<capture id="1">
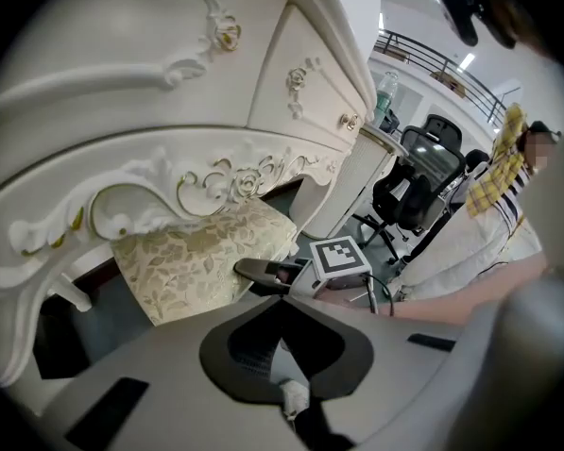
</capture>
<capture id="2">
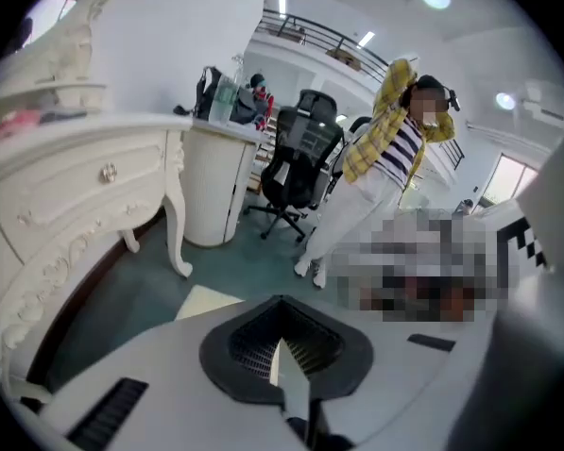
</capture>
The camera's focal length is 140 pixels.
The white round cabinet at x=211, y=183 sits 67.2 cm from the camera.
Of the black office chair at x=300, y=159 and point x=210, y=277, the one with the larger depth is the black office chair at x=300, y=159.
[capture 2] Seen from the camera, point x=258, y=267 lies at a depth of 99.1 cm.
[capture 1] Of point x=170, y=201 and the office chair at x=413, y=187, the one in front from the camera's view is point x=170, y=201.
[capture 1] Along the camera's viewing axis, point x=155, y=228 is 8.4 cm out.
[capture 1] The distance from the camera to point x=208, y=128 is 8.1 cm.
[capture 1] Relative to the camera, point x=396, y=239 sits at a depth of 141.3 cm.
